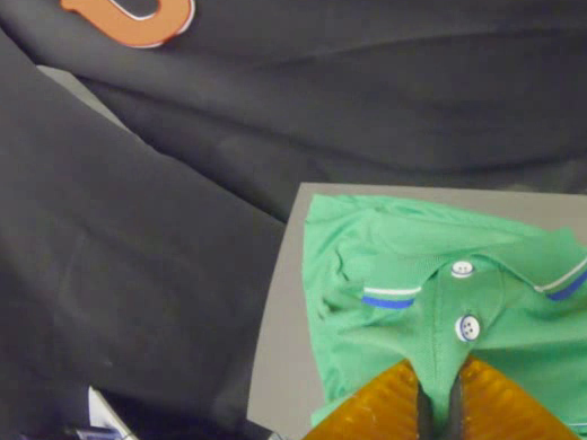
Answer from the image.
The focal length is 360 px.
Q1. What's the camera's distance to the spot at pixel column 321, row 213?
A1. 14.2 inches

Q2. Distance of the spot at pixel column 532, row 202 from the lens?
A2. 10.1 inches

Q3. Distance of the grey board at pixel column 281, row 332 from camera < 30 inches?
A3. yes

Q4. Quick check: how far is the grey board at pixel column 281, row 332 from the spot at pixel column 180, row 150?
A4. 29.8 inches

